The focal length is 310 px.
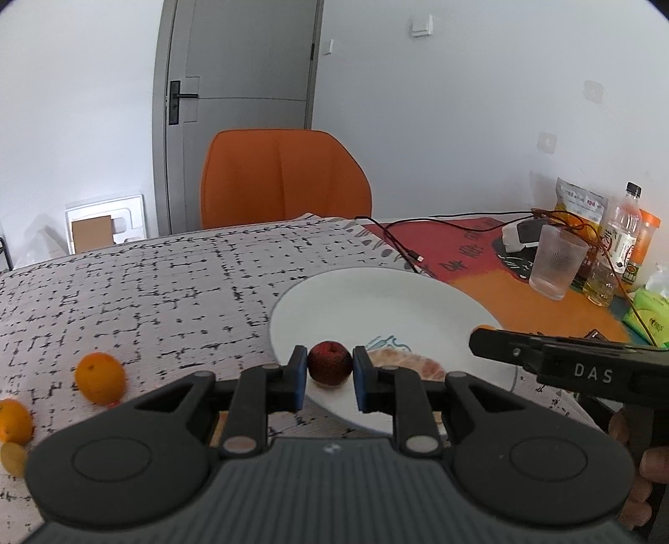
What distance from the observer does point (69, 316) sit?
247 millimetres

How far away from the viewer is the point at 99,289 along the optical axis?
11.70 inches

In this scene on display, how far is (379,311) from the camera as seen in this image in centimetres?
30.9

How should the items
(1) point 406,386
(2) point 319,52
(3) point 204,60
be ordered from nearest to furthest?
1. (1) point 406,386
2. (3) point 204,60
3. (2) point 319,52

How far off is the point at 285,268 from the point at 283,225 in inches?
6.24

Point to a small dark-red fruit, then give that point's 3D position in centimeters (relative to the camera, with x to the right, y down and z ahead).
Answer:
[329, 362], at (-0.1, 3.6, 13.3)

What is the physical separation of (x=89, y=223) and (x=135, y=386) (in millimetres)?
1534

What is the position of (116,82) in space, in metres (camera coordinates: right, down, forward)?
(-1.047, -0.958, 1.003)

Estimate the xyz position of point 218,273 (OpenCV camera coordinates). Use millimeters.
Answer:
(-137, -7, 358)

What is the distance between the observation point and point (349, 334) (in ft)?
0.918

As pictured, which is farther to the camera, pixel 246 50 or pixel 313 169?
pixel 246 50

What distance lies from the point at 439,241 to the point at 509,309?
0.222 meters

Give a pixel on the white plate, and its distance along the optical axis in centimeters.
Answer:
[376,301], 31.4 centimeters

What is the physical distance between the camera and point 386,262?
0.428m

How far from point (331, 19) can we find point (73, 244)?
1820mm

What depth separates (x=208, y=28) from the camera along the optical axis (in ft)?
3.571

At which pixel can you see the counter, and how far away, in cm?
(146, 285), 31.8 cm

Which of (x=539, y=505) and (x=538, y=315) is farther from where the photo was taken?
(x=538, y=315)

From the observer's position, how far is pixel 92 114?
1.015 meters

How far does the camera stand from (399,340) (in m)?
0.280
